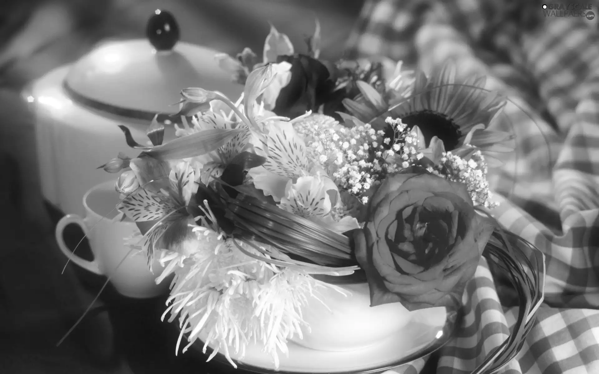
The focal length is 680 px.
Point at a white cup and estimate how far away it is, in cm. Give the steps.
Pixel: (112, 246)
Edges: (83, 197), (149, 297)
Apparent span = sqrt((149 - 83)**2 + (297 - 197)**2) = 120 px
Physical span ~ 8.4 cm
Distance from the camera = focal length * physical span / apparent span = 680 * 8.4 / 120 = 47.6 cm
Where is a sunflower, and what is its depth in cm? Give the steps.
Pixel: (450, 113)
Edges: (363, 95), (512, 136)
Apparent span = sqrt((512 - 363)**2 + (136 - 95)**2) = 155 px
Physical span ~ 9.9 cm
Distance from the camera = focal length * physical span / apparent span = 680 * 9.9 / 155 = 43.4 cm
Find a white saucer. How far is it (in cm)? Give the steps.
Pixel: (361, 359)
Edges: (192, 348), (451, 334)
Apparent span = sqrt((451 - 192)**2 + (348 - 334)**2) = 259 px
Physical span ~ 16.2 cm
Distance from the camera = focal length * physical span / apparent span = 680 * 16.2 / 259 = 42.5 cm
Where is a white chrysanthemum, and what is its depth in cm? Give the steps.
Pixel: (235, 297)
Edges: (163, 273), (307, 325)
Apparent span = sqrt((307 - 163)**2 + (325 - 273)**2) = 153 px
Physical span ~ 8.5 cm
Distance from the camera = focal length * physical span / apparent span = 680 * 8.5 / 153 = 37.8 cm
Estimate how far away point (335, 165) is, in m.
0.400
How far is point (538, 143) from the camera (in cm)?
65.8
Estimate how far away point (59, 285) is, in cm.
53.5
